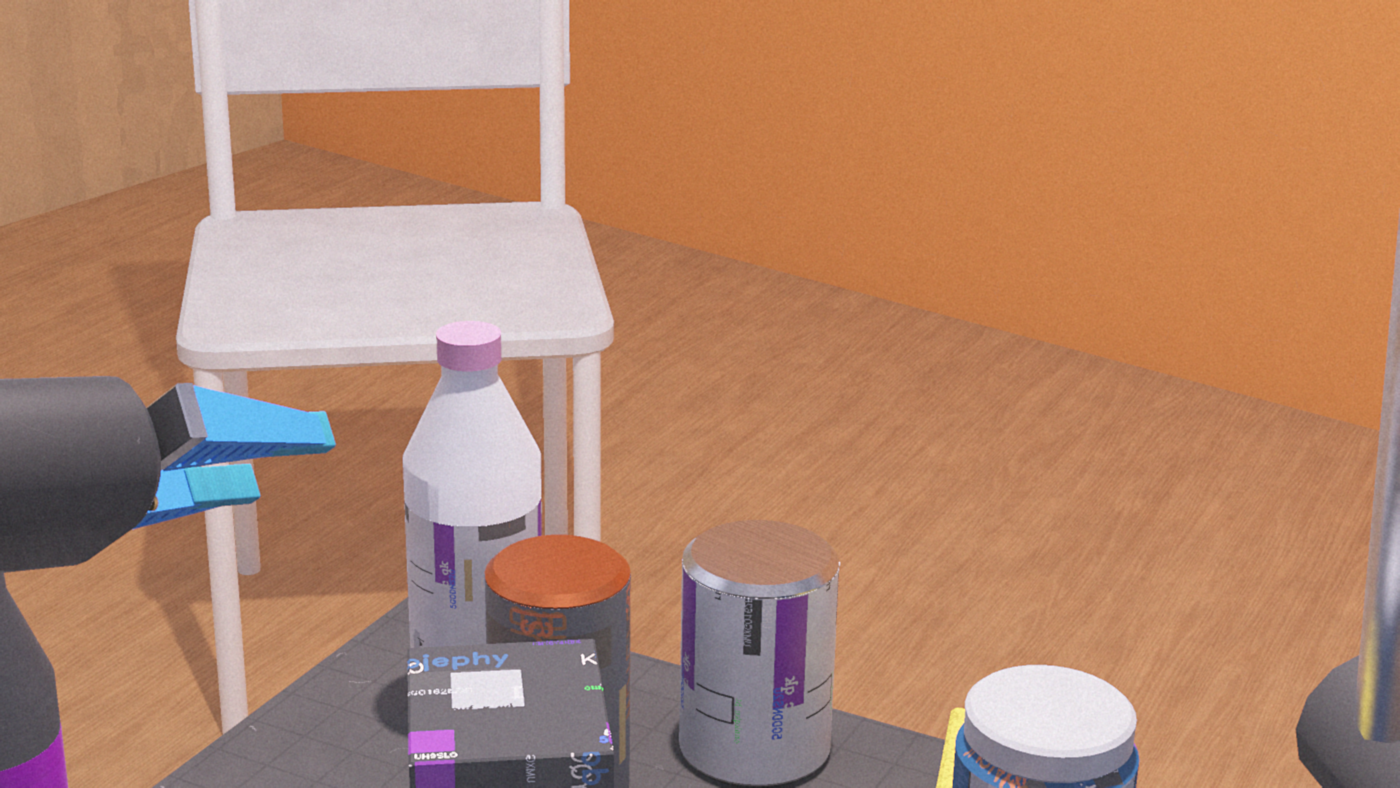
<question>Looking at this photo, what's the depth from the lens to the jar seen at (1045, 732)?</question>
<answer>Somewhere near 847 millimeters.</answer>
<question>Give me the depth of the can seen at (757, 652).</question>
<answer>Approximately 1006 millimeters.</answer>
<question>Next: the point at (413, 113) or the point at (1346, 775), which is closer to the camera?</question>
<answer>I'd say the point at (1346, 775).</answer>
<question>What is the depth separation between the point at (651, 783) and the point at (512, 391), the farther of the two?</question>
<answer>by 2168 millimeters</answer>
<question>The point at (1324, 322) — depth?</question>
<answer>I'd say 3135 millimeters.</answer>
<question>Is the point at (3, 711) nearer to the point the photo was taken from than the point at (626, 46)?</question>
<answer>Yes.</answer>
